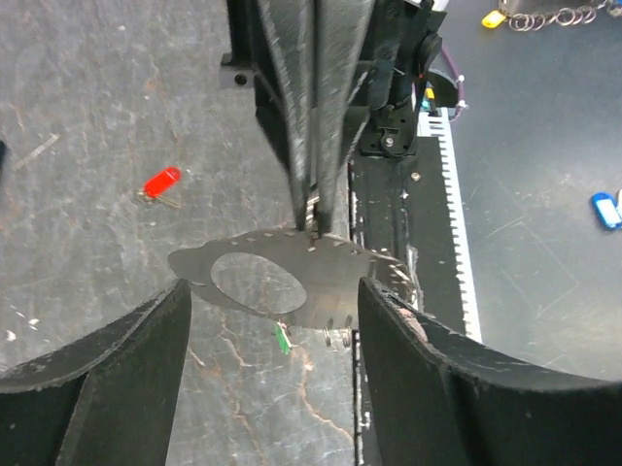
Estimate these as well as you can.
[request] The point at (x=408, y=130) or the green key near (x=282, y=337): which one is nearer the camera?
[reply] the green key near (x=282, y=337)
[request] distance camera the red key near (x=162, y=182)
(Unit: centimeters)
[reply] approximately 48.7 cm
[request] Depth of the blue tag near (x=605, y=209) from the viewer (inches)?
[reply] approximately 20.1 in
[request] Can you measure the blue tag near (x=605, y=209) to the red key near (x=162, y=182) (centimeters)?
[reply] approximately 51.7 cm
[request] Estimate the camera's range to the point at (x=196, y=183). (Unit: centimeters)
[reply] approximately 49.4 cm
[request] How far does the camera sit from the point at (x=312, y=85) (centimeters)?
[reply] approximately 13.9 cm
